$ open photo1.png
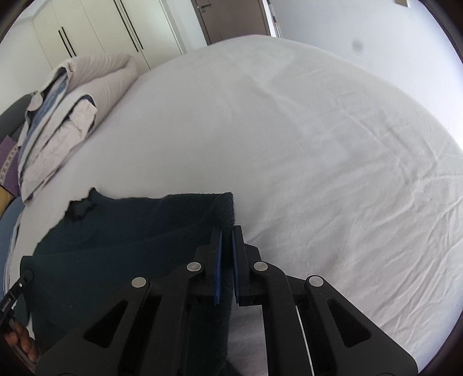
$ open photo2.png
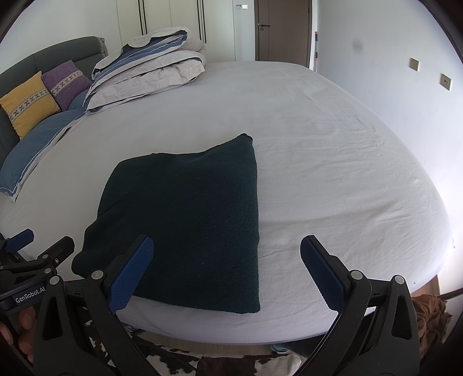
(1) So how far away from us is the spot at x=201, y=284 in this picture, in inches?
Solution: approx. 7.4 inches
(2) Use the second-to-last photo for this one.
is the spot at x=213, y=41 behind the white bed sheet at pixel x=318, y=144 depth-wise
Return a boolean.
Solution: true
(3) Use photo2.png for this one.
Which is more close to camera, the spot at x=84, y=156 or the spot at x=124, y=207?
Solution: the spot at x=124, y=207
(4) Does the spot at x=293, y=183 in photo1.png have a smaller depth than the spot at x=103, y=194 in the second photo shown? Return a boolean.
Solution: true
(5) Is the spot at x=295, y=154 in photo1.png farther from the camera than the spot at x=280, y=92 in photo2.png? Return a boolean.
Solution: false
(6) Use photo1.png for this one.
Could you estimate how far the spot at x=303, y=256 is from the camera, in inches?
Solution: approx. 4.6 inches
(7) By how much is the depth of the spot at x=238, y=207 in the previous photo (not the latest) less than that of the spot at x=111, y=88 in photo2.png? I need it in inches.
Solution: 21.8 inches
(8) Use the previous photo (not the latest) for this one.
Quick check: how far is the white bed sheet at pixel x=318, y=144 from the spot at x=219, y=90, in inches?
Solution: approx. 9.5 inches
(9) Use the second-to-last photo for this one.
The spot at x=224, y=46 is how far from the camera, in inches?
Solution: approx. 27.0 inches
